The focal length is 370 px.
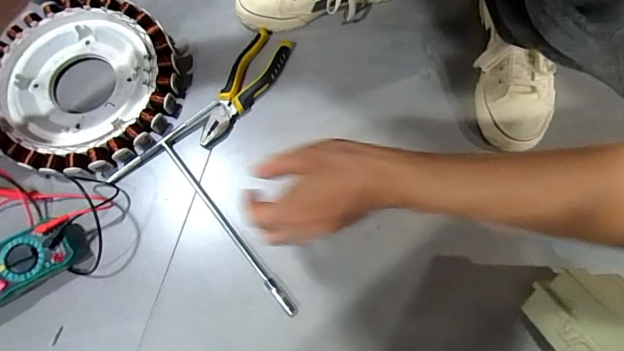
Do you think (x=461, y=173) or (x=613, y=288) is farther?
(x=613, y=288)

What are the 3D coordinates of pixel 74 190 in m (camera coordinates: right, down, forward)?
(-0.305, 0.019, 0.464)

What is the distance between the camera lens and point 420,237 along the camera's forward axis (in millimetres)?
477

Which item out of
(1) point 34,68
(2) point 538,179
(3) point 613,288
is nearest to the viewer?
(2) point 538,179

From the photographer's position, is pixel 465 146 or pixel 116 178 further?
pixel 465 146

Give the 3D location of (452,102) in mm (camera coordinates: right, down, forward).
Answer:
(192, -101, 515)

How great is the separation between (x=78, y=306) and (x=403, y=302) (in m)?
0.379

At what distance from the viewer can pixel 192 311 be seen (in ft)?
1.425

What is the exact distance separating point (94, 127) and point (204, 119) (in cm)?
13.7

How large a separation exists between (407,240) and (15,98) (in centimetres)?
50.0

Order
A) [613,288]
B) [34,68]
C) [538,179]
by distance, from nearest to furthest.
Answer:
[538,179] < [613,288] < [34,68]

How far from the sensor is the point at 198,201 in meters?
0.473

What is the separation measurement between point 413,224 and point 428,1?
33.3 cm

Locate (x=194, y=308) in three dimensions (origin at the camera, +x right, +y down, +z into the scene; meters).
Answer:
(-0.137, 0.155, 0.435)

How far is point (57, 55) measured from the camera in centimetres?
46.3

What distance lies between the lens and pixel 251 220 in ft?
1.078

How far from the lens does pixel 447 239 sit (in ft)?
1.567

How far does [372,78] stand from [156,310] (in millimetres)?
411

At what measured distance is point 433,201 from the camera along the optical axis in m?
0.244

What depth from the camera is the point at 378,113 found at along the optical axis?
1.699ft

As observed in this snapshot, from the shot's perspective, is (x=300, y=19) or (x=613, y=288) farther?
(x=300, y=19)

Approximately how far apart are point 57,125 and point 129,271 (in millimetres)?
205

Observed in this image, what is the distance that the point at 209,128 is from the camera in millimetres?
480
